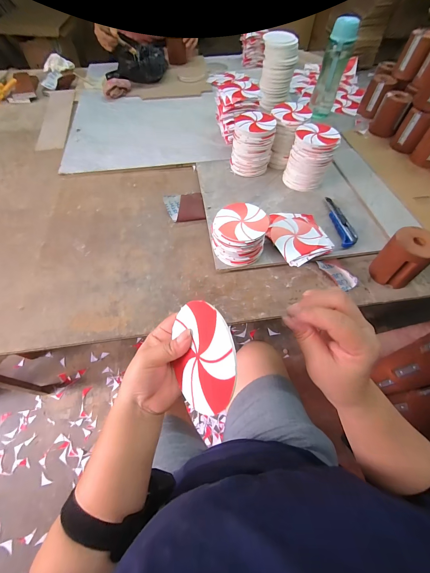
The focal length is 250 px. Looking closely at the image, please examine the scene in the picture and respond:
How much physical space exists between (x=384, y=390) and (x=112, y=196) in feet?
2.730

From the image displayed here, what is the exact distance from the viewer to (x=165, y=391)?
254 millimetres

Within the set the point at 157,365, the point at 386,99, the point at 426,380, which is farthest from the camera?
the point at 386,99

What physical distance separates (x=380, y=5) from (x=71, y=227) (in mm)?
1348

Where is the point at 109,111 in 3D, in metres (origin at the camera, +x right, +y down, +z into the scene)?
(-0.369, -0.608, 0.861)

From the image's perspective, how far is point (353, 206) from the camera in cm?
61.0

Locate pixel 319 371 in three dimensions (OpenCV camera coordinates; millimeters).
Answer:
(93, 75, 220)

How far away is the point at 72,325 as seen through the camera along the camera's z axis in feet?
1.553

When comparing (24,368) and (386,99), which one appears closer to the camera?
(386,99)

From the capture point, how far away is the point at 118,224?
2.015ft

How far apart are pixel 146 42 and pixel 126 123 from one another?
0.599 meters

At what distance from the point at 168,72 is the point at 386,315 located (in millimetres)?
1470

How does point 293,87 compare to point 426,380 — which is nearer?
point 426,380

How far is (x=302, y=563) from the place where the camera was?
158mm

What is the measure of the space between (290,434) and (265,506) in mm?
261

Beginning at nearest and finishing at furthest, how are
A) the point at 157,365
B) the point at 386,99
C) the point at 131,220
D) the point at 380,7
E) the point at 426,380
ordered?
the point at 157,365 → the point at 426,380 → the point at 131,220 → the point at 386,99 → the point at 380,7

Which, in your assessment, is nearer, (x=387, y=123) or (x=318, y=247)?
(x=318, y=247)

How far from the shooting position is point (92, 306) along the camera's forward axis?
49.5 cm

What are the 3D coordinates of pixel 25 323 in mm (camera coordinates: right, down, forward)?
(-366, 71, 479)

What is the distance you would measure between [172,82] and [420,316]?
1.415 meters

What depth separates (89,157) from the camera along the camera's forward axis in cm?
74.2

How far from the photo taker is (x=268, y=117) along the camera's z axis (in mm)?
625

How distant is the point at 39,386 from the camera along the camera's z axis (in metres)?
1.011
